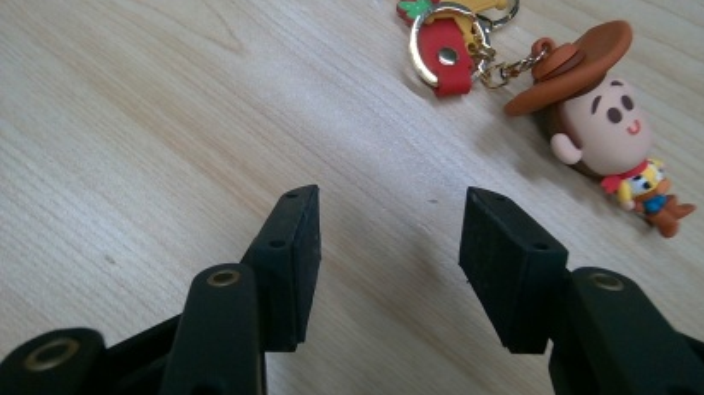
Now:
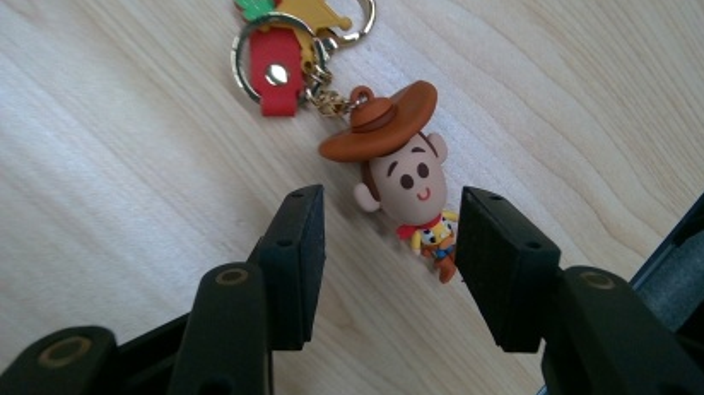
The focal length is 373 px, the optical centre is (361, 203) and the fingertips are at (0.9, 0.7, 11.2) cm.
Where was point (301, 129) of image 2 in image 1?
[473, 106]
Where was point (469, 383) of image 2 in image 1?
out of view
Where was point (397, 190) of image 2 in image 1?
[604, 127]
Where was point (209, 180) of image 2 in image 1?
[398, 164]
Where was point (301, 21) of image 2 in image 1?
[464, 4]
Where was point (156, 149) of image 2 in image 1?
[346, 142]
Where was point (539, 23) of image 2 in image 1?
out of view
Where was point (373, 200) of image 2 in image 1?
[574, 149]
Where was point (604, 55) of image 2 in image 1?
out of view
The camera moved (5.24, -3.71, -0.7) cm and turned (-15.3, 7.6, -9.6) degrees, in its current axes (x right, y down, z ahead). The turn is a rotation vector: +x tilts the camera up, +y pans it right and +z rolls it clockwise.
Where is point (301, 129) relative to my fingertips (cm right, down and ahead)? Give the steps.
In image 1: (473, 106)
Lens distortion: small
With the camera's turn undone = (473, 106) rotated by (15.3, -7.6, 9.6) degrees = (454, 13)
Parallax in x = 454 − 301 = 153 px
Pixels from centre = 454 − 361 = 93 px
Depth = (focal length × move right − pixels from centre × move ahead) ÷ parallax = (373 × 5.24 − 93 × (-0.7)) ÷ 153 = (1954.52 − (-65.1)) ÷ 153 = 2019.62 ÷ 153 = 13.2 cm
Right of the camera = (x − centre x) × depth ÷ focal length = (301 − 361) × 13.2 ÷ 373 = -2.1 cm
Down from the camera = (y − centre y) × depth ÷ focal length = (129 − 203) × 13.2 ÷ 373 = -2.6 cm
Offset = (right, down, depth) − fingertips = (-2.1, -2.6, 13.2) − (0.9, 0.7, 11.2) = (-3.0, -3.3, 2.0) cm
Between the fingers? no
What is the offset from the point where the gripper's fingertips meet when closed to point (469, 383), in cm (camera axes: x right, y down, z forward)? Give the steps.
In image 1: out of view, so can't triangulate
Depth by eye ≈ 15.5 cm
Right of the camera = (x − centre x) × depth ÷ focal length = (469 − 361) × 15.5 ÷ 373 = 4.5 cm
Down from the camera = (y − centre y) × depth ÷ focal length = (383 − 203) × 15.5 ÷ 373 = 7.5 cm
Offset = (right, down, depth) − fingertips = (4.5, 7.5, 15.5) − (0.9, 0.7, 11.2) = (3.6, 6.8, 4.3) cm
Between the fingers? no
